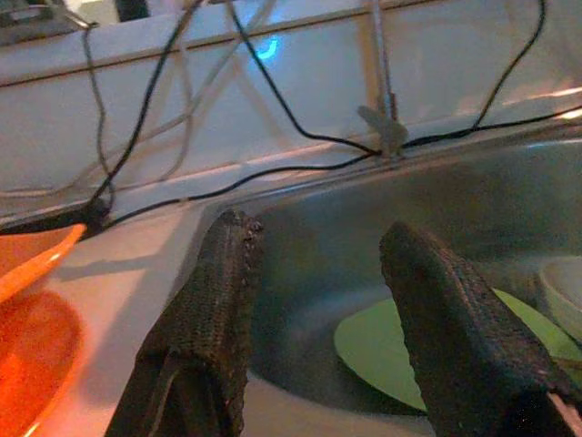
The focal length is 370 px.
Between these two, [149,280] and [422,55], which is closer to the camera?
[149,280]

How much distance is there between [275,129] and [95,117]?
23.1 centimetres

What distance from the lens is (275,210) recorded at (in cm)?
44.0

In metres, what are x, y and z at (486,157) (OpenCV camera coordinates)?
(0.246, -0.083, 0.473)

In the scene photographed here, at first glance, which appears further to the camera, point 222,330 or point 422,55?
point 422,55

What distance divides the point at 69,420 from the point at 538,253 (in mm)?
526

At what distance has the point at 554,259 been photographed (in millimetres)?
471

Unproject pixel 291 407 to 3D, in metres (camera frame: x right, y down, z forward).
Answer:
(-0.001, 0.068, 0.135)

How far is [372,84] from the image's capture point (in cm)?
50.9

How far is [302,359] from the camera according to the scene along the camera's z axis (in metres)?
0.411

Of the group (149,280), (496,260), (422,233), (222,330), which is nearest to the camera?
(222,330)

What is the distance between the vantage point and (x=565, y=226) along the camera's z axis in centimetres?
46.6

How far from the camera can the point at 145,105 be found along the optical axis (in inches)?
16.48

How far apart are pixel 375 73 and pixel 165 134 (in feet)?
0.941

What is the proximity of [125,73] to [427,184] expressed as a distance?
40.7 cm

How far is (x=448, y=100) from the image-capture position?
549 mm

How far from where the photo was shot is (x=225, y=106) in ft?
1.608

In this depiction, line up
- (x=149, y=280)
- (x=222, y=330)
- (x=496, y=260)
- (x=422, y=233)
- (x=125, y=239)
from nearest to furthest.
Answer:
(x=222, y=330) → (x=422, y=233) → (x=149, y=280) → (x=125, y=239) → (x=496, y=260)

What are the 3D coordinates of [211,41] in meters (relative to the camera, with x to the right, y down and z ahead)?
(-0.104, -0.225, 0.458)

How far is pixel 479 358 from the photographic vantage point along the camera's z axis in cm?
6.0

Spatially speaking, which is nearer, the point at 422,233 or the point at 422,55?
the point at 422,233

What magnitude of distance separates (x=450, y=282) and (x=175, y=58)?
474mm

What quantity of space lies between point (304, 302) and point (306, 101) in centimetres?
26.8
